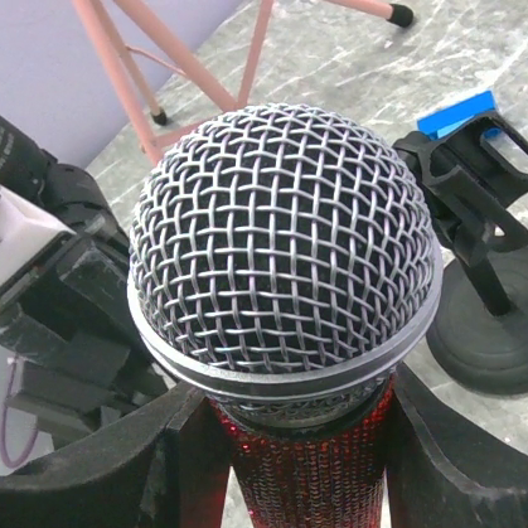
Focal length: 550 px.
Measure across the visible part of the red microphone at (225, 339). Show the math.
Actual size ≈ 4.2 cm
Edges: (133, 319), (389, 375)
Size in the image = √((389 - 133)² + (375 - 319)²) = 262 px
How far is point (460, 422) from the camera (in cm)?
9.6
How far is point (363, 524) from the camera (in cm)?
13.8
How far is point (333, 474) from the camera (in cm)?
11.5
